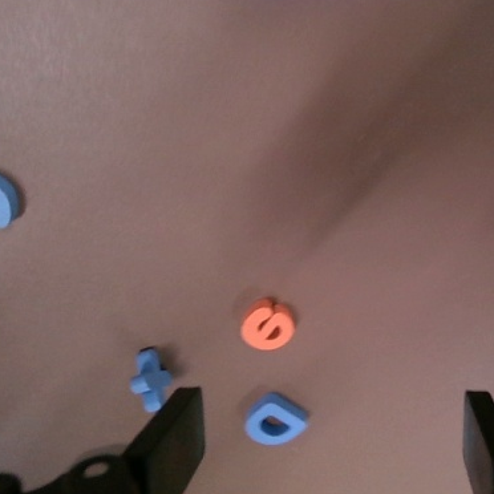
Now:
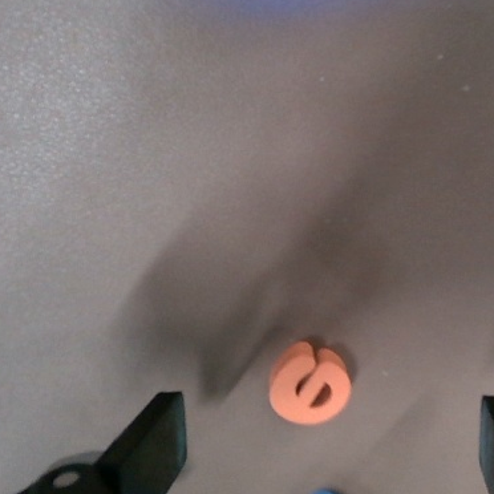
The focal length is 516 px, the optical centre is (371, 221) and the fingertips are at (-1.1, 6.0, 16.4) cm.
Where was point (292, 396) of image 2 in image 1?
[255, 332]
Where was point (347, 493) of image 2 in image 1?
[288, 395]
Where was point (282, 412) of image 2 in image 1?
[247, 341]
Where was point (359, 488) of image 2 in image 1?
[296, 391]
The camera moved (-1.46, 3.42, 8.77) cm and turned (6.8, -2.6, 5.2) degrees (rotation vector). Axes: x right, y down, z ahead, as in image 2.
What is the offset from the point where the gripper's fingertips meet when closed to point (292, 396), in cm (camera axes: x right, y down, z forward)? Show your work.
In image 1: (255, 332)
Lens distortion: small, but the shift is too small to rely on once the turn is undone
Depth ≈ 16.3 cm
Right of the camera = (x - centre x) × depth / focal length = (292 - 371) × 16.3 / 516 = -2.5 cm
Down from the camera = (y - centre y) × depth / focal length = (396 - 221) × 16.3 / 516 = 5.5 cm
Offset = (right, down, depth) - fingertips = (-2.5, 5.5, 16.3) - (-1.1, 6.0, 16.4) = (-1.4, -0.5, -0.1) cm
Between the fingers? yes
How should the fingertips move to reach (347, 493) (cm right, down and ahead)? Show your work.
In image 1: (288, 395)
Lens distortion: small
With the camera's turn undone = (288, 395) rotated by (-6.8, 2.6, -5.2) degrees = (328, 471)
Shift in y = 471 - 493 = -22 px
Pixels from centre = 471 - 221 = 250 px
Depth = (focal length × move down - pixels from centre × move ahead) / shift = (516 × 3.42 - 250 × 8.77) / (-22) = (1764.72 - 2192.5) / (-22) = -427.78 / (-22) = 19.4 cm
Right of the camera = (x - centre x) × depth / focal length = (347 - 371) × 19.4 / 516 = -0.9 cm
Down from the camera = (y - centre y) × depth / focal length = (493 - 221) × 19.4 / 516 = 10.2 cm
Offset = (right, down, depth) - fingertips = (-0.9, 10.2, 19.4) - (-1.1, 6.0, 16.4) = (0.2, 4.2, 3.0) cm
Between the fingers? no
